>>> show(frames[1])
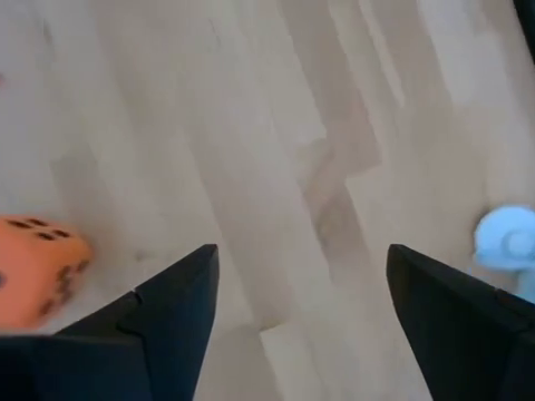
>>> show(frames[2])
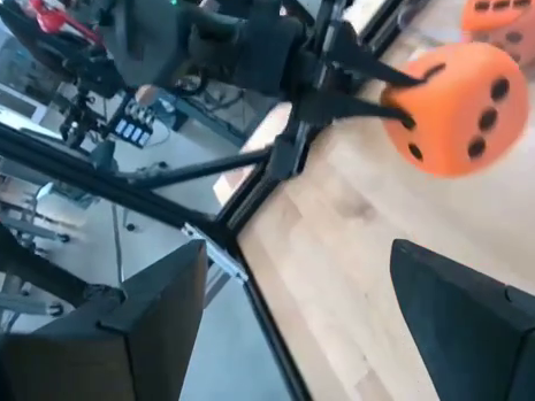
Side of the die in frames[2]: right.
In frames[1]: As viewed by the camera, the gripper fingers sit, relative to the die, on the right.
